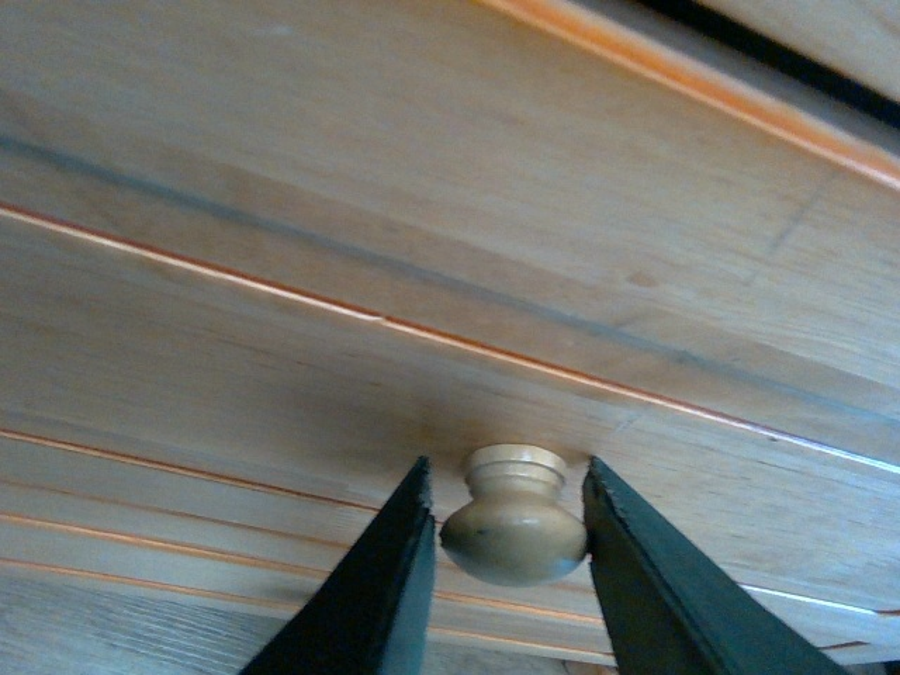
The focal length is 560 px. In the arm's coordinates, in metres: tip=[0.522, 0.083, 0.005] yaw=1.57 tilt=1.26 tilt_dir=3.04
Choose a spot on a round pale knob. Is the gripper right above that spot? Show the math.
Round pale knob: pixel (516, 532)
Going straight down, the gripper lands at: (494, 470)
Gap right in the image ≈ 0.000 m
Gap up in the image ≈ -0.015 m
Image right, in the arm's axes = (cos(yaw), sin(yaw)) = (cos(1.57), sin(1.57)) = (0.001, 1.000)
Image up, in the arm's axes = (-sin(yaw), cos(yaw)) = (-1.000, 0.001)
Move = gap right × image right + gap up × image up = 0.000 × (0.001, 1.000) + (-0.015) × (-1.000, 0.001) = (0.015, 0.000) m
Target = tip + move = (0.522, 0.083) + (0.015, 0.000) = (0.537, 0.083) m
Distance to move = √(0.015² + 0.000²) = 0.015 m
Lined up (within 0.02 m)? 0.015 < 0.02, so yes
